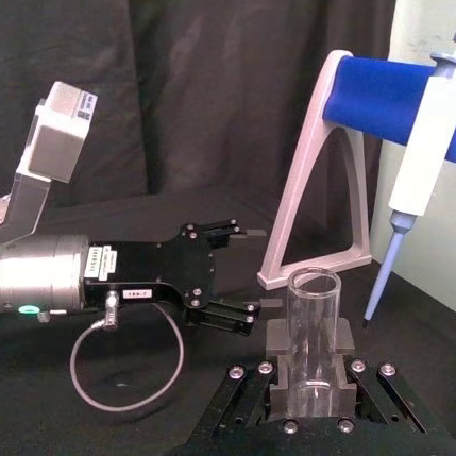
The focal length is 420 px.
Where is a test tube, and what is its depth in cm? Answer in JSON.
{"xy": [313, 302], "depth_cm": 13.9}
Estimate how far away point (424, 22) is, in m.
0.772
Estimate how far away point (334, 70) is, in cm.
43.8
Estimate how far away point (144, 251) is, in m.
0.333
